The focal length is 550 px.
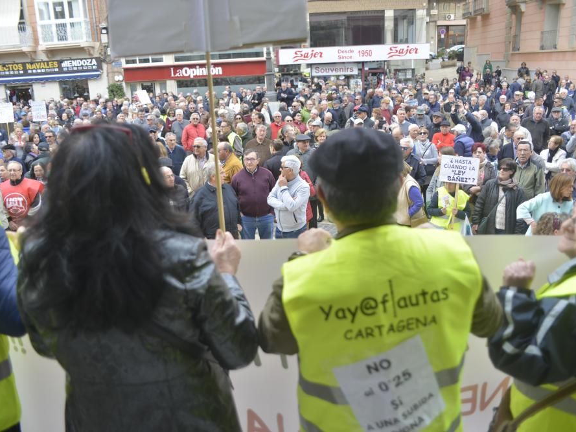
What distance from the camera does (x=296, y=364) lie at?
8.28ft

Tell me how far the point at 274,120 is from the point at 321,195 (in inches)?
409

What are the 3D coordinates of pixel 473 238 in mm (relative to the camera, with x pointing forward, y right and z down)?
(2395, 804, 98)

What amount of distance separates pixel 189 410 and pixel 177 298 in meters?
0.38

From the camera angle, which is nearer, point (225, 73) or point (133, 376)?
point (133, 376)

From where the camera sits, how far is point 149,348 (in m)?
1.51

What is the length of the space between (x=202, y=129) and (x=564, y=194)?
25.4 ft

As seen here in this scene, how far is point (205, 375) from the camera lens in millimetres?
1623

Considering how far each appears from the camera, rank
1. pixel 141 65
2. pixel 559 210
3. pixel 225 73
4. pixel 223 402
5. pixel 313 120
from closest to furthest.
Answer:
pixel 223 402, pixel 559 210, pixel 313 120, pixel 225 73, pixel 141 65

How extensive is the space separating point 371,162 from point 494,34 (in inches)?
1474

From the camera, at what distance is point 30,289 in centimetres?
151

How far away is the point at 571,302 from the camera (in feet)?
5.33

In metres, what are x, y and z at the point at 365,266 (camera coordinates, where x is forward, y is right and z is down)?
(1.48, 0.21, 0.14)

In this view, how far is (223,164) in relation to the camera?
7.32 meters

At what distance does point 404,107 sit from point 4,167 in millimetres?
9294

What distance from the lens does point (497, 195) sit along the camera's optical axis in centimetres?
565

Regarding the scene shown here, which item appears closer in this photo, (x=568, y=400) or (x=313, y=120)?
(x=568, y=400)

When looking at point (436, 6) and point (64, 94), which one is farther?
point (436, 6)

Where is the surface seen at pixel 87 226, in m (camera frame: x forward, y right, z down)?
(1.41, -0.52, 0.03)

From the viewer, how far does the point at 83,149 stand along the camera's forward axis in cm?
143

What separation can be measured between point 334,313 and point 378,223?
10.9 inches

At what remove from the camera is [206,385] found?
1627 millimetres

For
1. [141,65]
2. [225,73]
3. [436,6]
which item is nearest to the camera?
[225,73]
